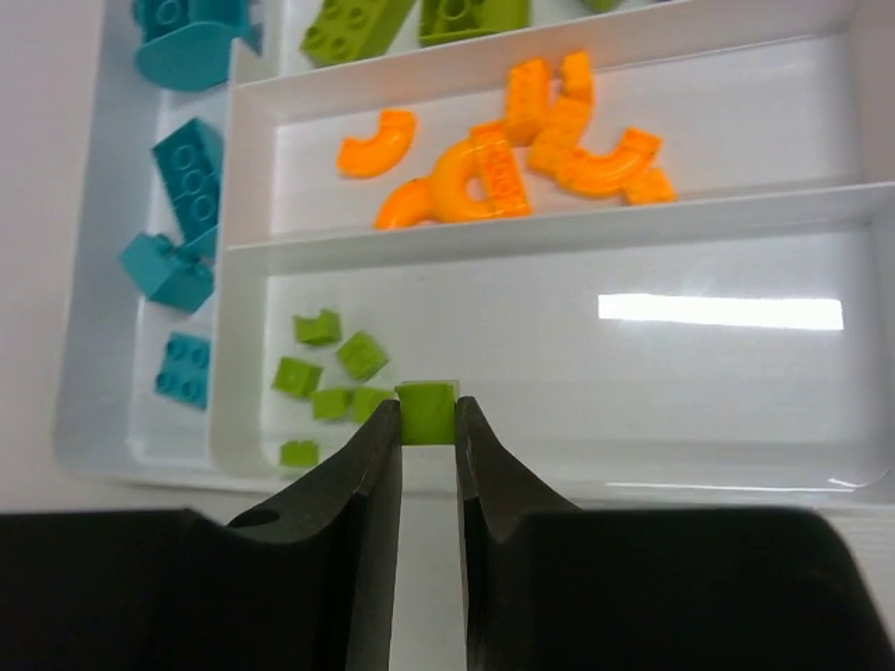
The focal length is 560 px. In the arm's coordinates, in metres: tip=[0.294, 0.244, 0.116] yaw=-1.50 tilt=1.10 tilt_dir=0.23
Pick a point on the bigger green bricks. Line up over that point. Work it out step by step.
Bigger green bricks: at (357, 21)
Going straight down, the gripper lands at: (430, 411)
Error right in the picture ~ -0.054 m
Error up in the picture ~ 0.185 m
Picture right, in the arm's axes = (cos(yaw), sin(yaw)) = (cos(-1.50), sin(-1.50)) = (0.071, -0.997)
Picture up, in the arm's axes = (-sin(yaw), cos(yaw)) = (0.997, 0.071)
Move = error right * picture right + error up * picture up = -0.054 * (0.071, -0.997) + 0.185 * (0.997, 0.071) = (0.181, 0.067) m
Target = tip + move = (0.294, 0.244) + (0.181, 0.067) = (0.475, 0.311) m
Distance to move = sqrt(0.181**2 + 0.067**2) = 0.193 m
Lined up before the move (within 0.02 m)? 0.193 >= 0.02, so no
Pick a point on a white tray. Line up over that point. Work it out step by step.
White tray: at (671, 393)
Going straight down, the gripper lands at: (430, 411)
Error right in the picture ~ 0.067 m
Error up in the picture ~ 0.010 m
Picture right, in the arm's axes = (cos(yaw), sin(yaw)) = (cos(-1.50), sin(-1.50)) = (0.071, -0.997)
Picture up, in the arm's axes = (-sin(yaw), cos(yaw)) = (0.997, 0.071)
Move = error right * picture right + error up * picture up = 0.067 * (0.071, -0.997) + 0.010 * (0.997, 0.071) = (0.015, -0.066) m
Target = tip + move = (0.294, 0.244) + (0.015, -0.066) = (0.309, 0.178) m
Distance to move = sqrt(0.015**2 + (-0.066)**2) = 0.068 m
Lined up before the move (within 0.02 m)? 0.068 >= 0.02, so no
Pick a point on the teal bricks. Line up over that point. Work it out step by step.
Teal bricks: at (189, 174)
Going straight down, the gripper lands at: (430, 411)
Error right in the picture ~ -0.150 m
Error up in the picture ~ 0.129 m
Picture right, in the arm's axes = (cos(yaw), sin(yaw)) = (cos(-1.50), sin(-1.50)) = (0.071, -0.997)
Picture up, in the arm's axes = (-sin(yaw), cos(yaw)) = (0.997, 0.071)
Move = error right * picture right + error up * picture up = -0.150 * (0.071, -0.997) + 0.129 * (0.997, 0.071) = (0.118, 0.159) m
Target = tip + move = (0.294, 0.244) + (0.118, 0.159) = (0.412, 0.403) m
Distance to move = sqrt(0.118**2 + 0.159**2) = 0.198 m
Lined up before the move (within 0.02 m)? 0.198 >= 0.02, so no
